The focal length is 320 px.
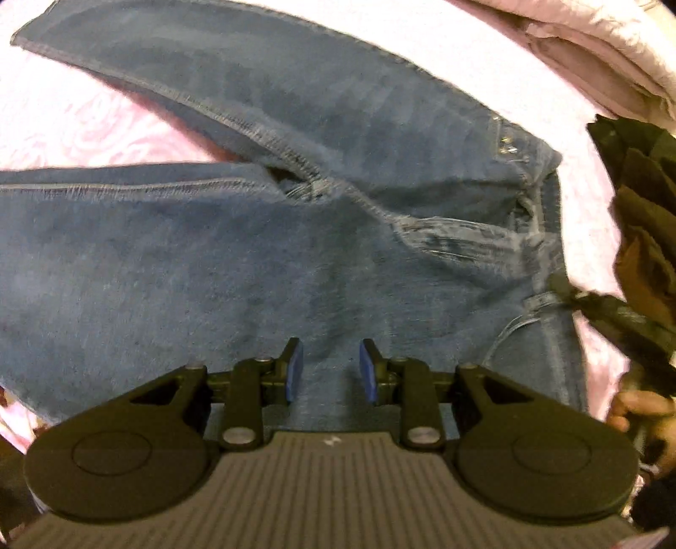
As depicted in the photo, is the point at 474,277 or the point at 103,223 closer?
the point at 103,223

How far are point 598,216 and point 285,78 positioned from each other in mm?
470

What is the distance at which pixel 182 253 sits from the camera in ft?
0.652

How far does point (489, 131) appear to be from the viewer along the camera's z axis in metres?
0.303

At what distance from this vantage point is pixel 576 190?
1.149 ft

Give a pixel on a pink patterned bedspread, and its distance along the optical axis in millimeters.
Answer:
(85, 126), 224 millimeters

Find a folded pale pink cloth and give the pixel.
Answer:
(592, 46)

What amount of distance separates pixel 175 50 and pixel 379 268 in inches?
12.39

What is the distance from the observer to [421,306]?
22.5 cm

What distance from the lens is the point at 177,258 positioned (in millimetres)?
197

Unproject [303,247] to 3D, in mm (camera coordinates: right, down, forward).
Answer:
(-20, -16, 215)

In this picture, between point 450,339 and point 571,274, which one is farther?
point 571,274

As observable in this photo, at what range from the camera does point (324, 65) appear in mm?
270

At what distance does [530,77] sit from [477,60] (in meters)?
0.133

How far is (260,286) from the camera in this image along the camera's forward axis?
0.203 metres

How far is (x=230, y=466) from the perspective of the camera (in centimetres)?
5.2

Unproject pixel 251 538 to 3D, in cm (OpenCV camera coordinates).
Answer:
(-1.3, 4.2, 3.5)

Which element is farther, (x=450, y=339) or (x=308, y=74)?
(x=308, y=74)

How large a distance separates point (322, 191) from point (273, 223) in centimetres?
4.3
